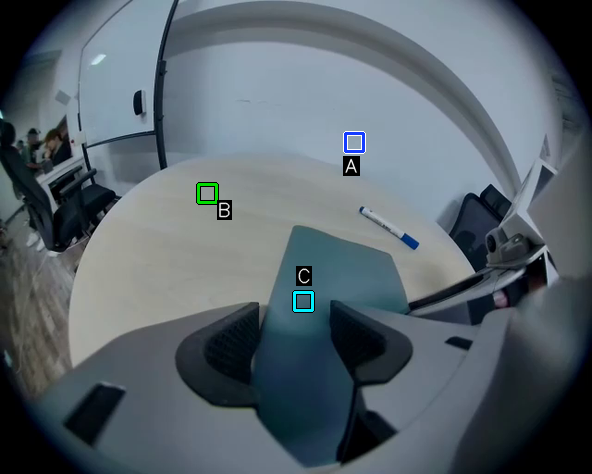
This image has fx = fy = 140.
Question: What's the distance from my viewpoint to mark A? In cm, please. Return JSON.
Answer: {"estimate_cm": 65.5}

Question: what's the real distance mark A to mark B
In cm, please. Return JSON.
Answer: {"estimate_cm": 78.2}

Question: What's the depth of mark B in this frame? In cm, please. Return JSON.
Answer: {"estimate_cm": 24.1}

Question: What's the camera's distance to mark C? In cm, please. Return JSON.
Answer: {"estimate_cm": 11.2}

